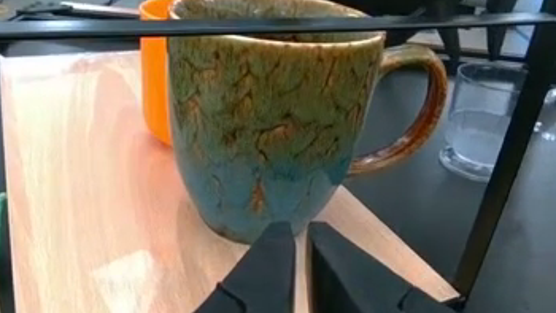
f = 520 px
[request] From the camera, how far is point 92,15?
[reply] roughly 76.8 centimetres
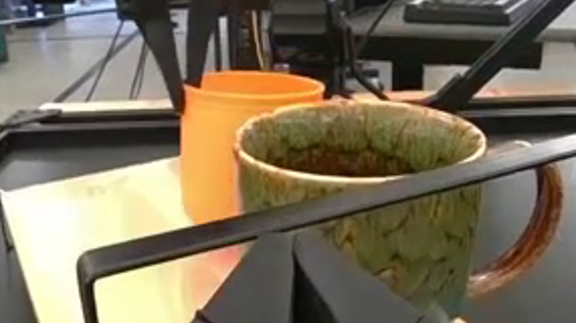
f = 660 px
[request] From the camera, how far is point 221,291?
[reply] roughly 8.2 centimetres
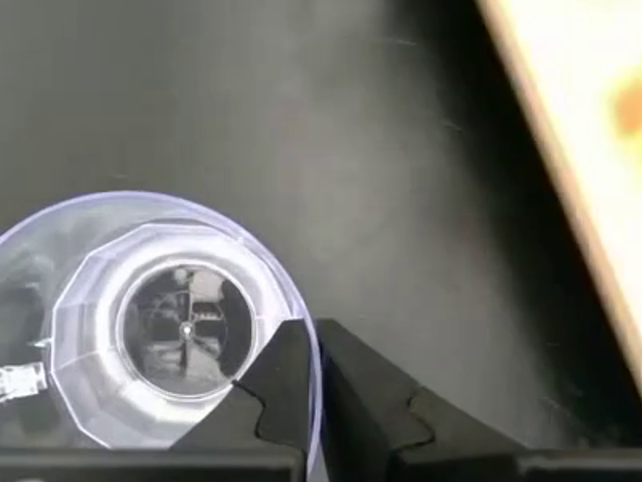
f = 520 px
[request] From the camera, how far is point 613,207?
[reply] roughly 18.5 centimetres
